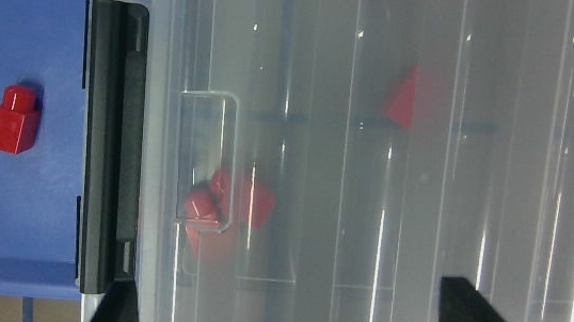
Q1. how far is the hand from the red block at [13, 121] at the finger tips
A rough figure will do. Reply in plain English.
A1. Something like 35 centimetres.

